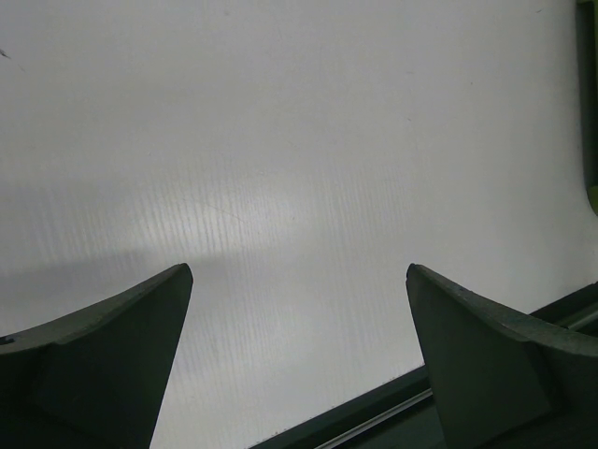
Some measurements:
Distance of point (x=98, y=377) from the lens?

about 8.4 centimeters

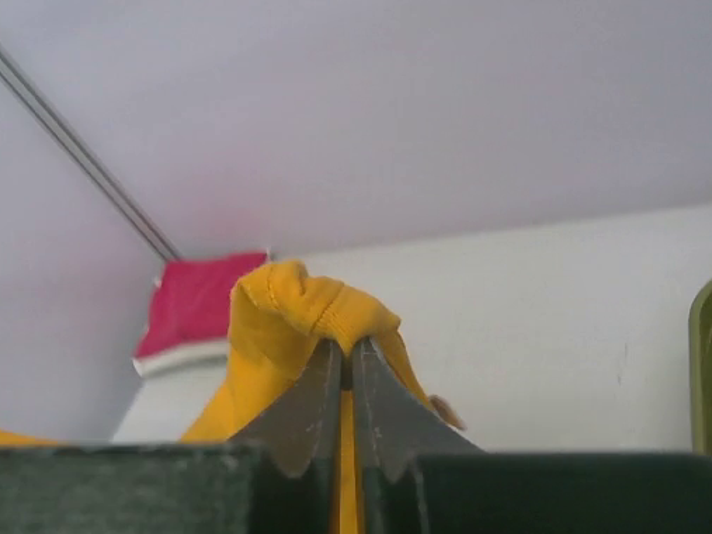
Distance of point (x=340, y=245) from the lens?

about 101.9 centimeters

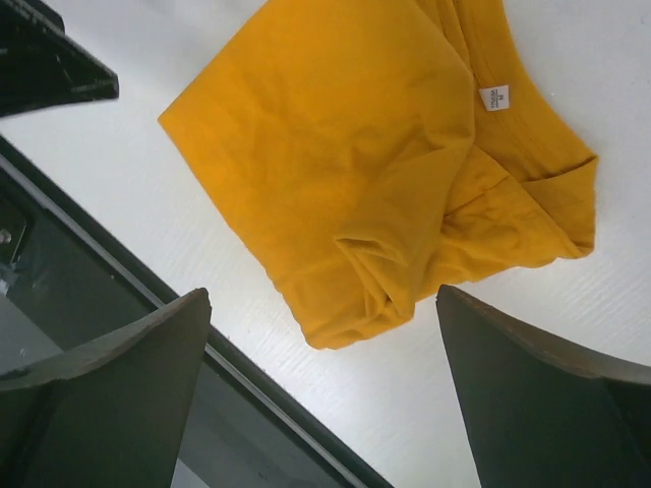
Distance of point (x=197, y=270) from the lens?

about 36.0 centimeters

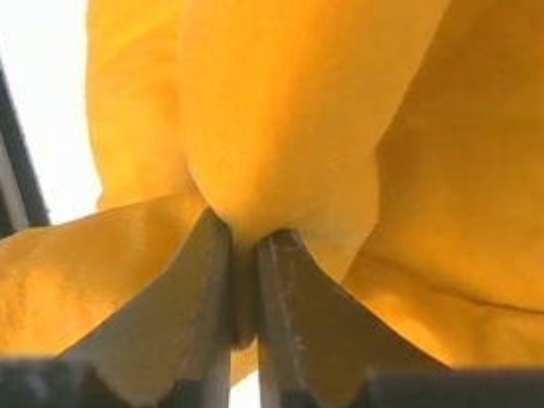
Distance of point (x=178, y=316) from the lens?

about 9.4 centimeters

